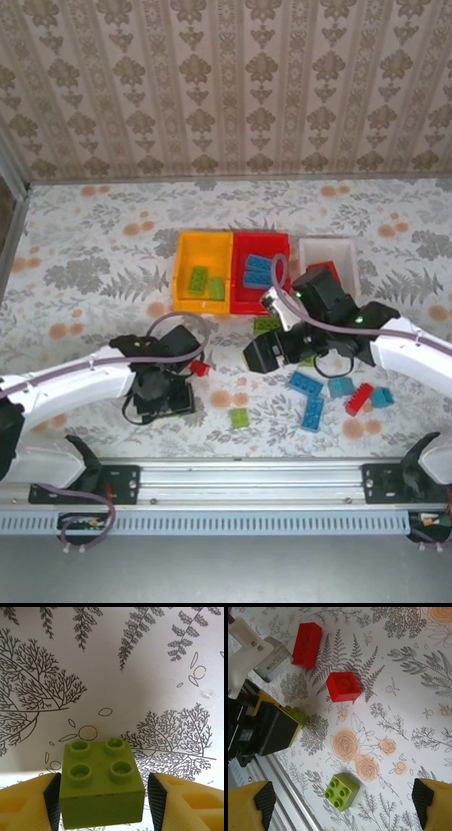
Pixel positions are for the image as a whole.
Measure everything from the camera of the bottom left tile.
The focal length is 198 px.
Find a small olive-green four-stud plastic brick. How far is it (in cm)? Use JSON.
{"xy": [100, 782], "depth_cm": 7.4}
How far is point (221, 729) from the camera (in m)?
0.103
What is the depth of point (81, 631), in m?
0.074
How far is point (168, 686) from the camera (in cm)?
8.8
